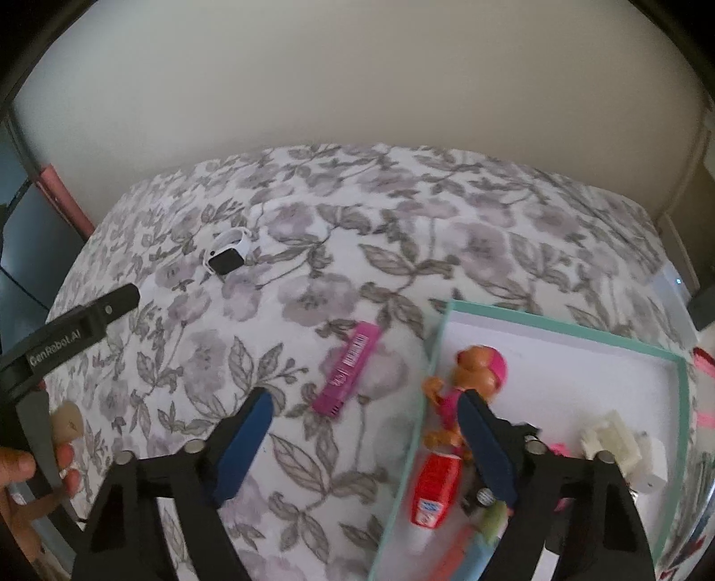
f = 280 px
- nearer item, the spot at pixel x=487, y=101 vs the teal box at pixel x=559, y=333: teal box at pixel x=559, y=333
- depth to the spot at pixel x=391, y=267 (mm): 256
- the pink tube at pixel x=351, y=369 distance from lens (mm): 207
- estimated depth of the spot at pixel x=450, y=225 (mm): 257
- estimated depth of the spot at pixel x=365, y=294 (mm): 246
